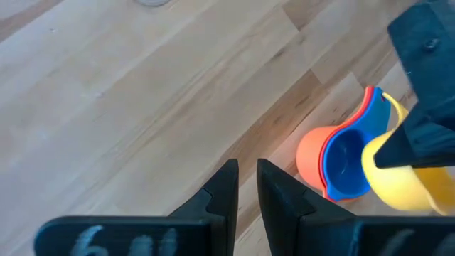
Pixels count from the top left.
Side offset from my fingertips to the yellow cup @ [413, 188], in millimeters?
Roughly 129 millimeters right for the yellow cup @ [413, 188].
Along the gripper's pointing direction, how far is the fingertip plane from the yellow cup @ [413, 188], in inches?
2.0 inches or so.
